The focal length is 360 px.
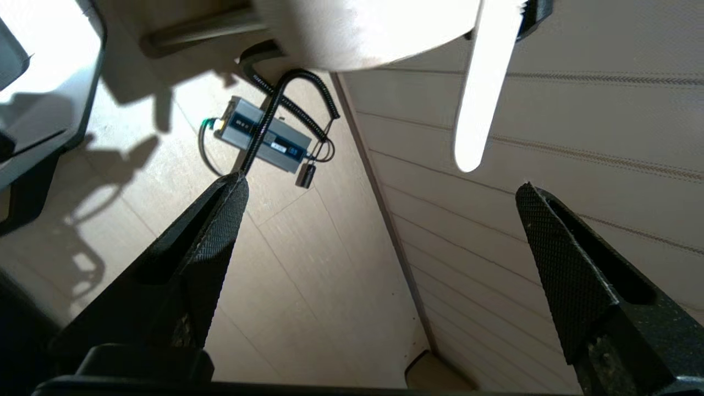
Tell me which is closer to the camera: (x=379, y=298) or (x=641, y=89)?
(x=641, y=89)

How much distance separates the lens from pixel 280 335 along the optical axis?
117.2 cm

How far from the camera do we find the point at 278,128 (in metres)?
0.889

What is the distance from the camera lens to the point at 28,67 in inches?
16.81

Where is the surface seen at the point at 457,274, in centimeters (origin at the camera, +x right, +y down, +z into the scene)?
(32.9, 24.3, 111.8)

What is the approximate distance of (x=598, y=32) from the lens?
0.435 meters

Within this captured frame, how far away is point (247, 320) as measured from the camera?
107.6cm

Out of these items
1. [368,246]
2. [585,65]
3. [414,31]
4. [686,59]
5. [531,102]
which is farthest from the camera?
[368,246]

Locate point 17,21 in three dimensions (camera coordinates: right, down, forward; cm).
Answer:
(-38.7, -20.3, 41.1)

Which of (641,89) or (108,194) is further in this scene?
(108,194)

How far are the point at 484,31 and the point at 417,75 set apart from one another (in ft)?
2.067

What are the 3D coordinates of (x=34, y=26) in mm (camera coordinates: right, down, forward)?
(-376, -202, 420)

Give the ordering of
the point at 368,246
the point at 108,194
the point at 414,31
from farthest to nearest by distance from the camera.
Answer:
the point at 368,246 > the point at 108,194 > the point at 414,31

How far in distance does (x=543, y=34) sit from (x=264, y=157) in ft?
2.134

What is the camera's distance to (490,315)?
1.115 meters

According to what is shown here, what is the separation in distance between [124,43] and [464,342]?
4.785 ft

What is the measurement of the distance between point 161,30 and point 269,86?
9.62 inches

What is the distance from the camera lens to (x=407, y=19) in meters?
0.115

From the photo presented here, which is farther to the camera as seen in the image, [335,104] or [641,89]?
[335,104]

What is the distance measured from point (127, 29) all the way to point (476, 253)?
37.04 inches

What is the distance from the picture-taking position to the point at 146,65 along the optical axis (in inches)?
28.03

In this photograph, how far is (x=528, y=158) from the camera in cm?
63.2

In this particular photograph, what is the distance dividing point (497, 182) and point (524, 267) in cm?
24.4
